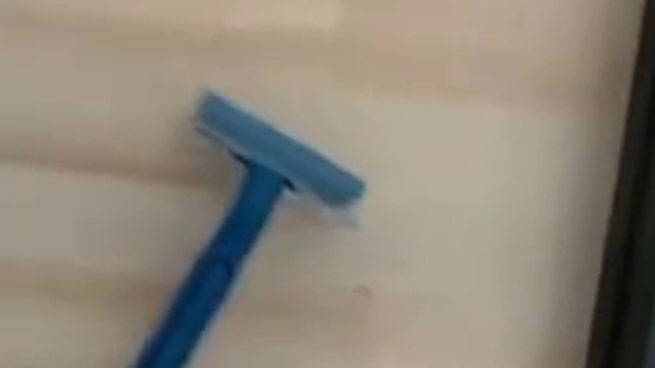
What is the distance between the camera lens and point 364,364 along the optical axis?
188 millimetres

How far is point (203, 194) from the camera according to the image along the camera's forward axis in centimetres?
17.5

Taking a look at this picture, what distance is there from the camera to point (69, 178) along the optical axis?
0.549 ft

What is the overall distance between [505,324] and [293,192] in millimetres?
63

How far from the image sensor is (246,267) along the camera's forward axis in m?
0.18

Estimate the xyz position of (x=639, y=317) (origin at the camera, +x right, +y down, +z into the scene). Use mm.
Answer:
(71, 32, 192)

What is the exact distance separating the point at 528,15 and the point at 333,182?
0.204 feet

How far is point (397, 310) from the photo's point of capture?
0.19 meters

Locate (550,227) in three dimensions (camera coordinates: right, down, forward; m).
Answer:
(0.052, 0.011, 0.197)

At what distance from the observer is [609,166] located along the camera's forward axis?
7.81 inches

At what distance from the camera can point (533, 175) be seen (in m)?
0.20

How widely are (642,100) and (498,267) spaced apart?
0.05 m

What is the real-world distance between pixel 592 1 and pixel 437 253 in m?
0.07

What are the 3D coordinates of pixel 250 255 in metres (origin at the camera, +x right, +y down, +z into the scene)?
(-0.018, 0.017, 0.177)

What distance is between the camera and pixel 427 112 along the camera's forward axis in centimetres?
19.0

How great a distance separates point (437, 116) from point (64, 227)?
0.09 metres

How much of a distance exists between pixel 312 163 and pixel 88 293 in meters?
0.06

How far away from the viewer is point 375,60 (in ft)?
0.61
